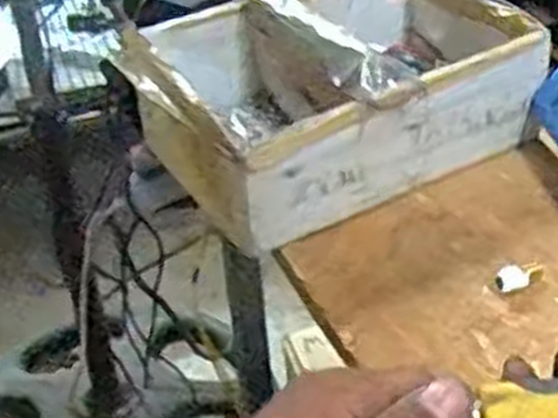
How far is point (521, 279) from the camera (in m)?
0.497
